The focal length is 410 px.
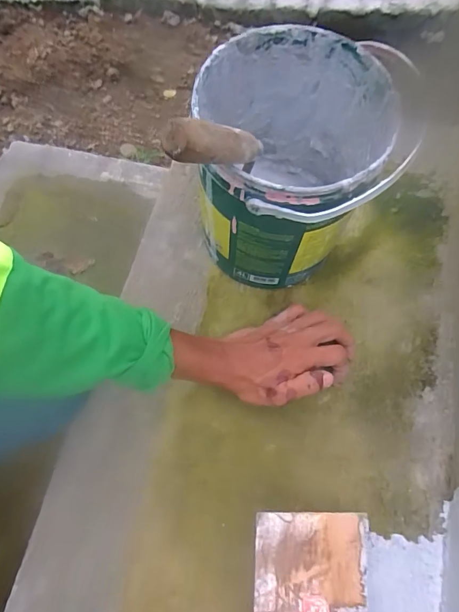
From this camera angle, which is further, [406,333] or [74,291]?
[406,333]

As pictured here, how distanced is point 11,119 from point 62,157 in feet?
2.861

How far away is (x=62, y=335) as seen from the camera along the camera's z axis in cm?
30.8

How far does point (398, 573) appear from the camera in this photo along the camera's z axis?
39.9 cm

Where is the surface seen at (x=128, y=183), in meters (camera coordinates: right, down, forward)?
(-0.197, -0.241, 0.800)

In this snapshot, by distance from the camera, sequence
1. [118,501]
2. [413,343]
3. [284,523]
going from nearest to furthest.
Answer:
[284,523], [118,501], [413,343]

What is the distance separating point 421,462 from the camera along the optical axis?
0.431 m

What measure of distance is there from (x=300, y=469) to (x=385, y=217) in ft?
1.078

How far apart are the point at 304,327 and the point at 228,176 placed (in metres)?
0.199

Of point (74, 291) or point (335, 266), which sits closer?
point (74, 291)

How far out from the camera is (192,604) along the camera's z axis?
1.267ft

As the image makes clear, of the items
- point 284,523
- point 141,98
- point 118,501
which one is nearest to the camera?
point 284,523

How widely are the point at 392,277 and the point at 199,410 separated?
28.0 centimetres

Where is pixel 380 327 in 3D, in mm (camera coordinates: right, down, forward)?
(177, 26, 481)

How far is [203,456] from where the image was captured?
0.432 meters

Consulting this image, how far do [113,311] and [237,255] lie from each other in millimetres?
150

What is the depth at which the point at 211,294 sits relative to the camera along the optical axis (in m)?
0.495

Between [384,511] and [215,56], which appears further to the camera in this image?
[384,511]

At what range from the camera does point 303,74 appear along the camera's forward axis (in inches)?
15.36

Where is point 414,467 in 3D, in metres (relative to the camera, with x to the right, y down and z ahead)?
(0.195, 0.171, 0.430)

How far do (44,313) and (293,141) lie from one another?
332 mm

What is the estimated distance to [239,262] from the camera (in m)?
0.442

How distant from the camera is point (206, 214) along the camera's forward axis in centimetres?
41.3
